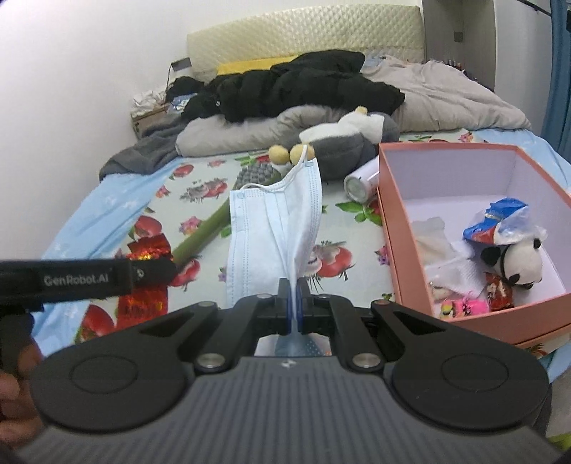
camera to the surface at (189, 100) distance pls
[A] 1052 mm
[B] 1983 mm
[A]
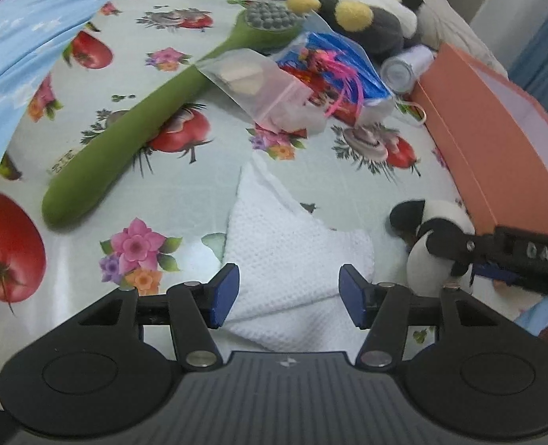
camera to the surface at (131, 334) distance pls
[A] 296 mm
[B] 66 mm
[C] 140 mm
[B]
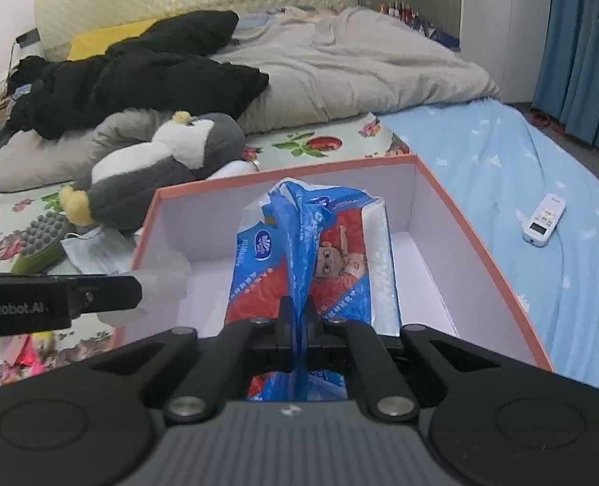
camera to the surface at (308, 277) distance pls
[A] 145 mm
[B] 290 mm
[A]
